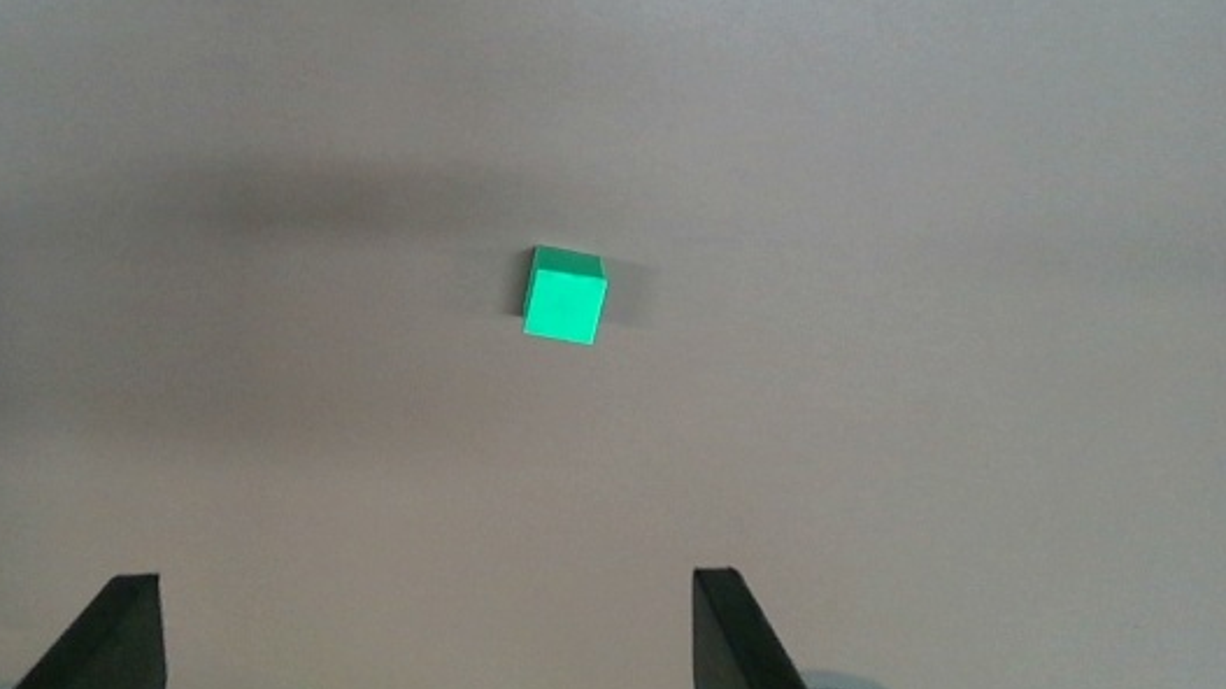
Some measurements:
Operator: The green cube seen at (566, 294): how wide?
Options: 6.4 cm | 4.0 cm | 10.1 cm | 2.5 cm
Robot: 4.0 cm
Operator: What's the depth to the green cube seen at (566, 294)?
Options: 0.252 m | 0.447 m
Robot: 0.447 m
